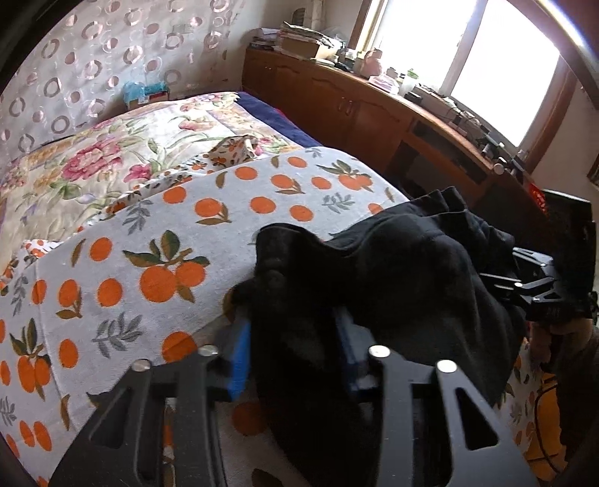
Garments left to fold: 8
Estimate the distance between the camera and the floral quilt seen at 112,157. Answer in centimeters. -> 54.3
I want to know how far the spot at pixel 343,58 is from the camera. Answer in centimeters. -> 114.1
Tell me how far into the scene the wooden sideboard seen at 393,116 sits, measured from the camera. Answer in centimeters. -> 96.1
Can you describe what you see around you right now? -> I'm looking across a bed with patterned bedding, and a black piece of fabric is held up in front of me by grippers. Behind it, a long wooden cabinet topped with assorted items runs beneath a bright window. A wall with a circle pattern is at the back left.
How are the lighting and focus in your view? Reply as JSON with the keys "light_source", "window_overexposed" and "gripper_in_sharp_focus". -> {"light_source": "daylight from window", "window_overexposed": true, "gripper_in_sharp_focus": false}
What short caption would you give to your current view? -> Grippers handling black fabric over a bed
distance from the black garment seen at 404,277 to the blue tissue box seen at 146,94? Answer in centimeters. -> 174.3
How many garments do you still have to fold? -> 8 garments
